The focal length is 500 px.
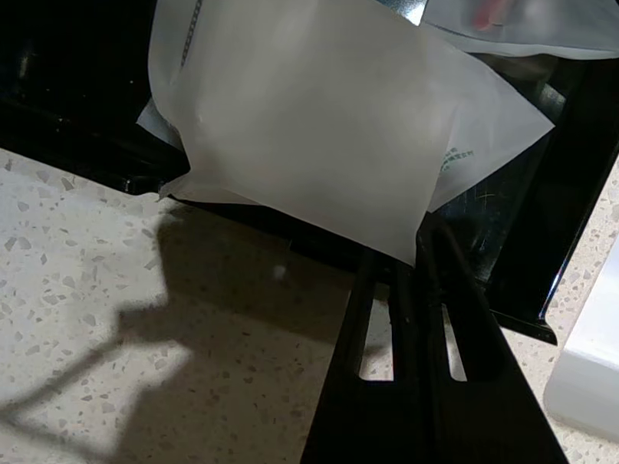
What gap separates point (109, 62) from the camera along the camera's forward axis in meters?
0.176

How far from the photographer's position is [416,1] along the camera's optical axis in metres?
0.170

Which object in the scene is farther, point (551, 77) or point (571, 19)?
point (551, 77)

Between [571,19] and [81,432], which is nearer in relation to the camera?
[571,19]

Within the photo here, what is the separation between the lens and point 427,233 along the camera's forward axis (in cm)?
12.0

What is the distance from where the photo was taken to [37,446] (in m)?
0.209

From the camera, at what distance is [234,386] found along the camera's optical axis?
0.204 m

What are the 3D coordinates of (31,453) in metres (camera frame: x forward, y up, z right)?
(0.209, -0.089, -0.111)

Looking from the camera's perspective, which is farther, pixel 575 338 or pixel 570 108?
pixel 575 338

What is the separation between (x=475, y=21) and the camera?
16.3 cm

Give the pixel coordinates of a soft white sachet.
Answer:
(313, 115)

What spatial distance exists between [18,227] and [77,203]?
0.077 ft

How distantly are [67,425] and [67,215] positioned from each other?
0.085 m

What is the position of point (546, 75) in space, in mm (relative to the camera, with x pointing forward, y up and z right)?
(175, 58, 87)

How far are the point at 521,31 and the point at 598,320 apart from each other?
0.263 meters

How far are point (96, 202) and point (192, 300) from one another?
50 mm

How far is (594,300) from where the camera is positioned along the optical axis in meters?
0.336

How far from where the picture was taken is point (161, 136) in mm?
174
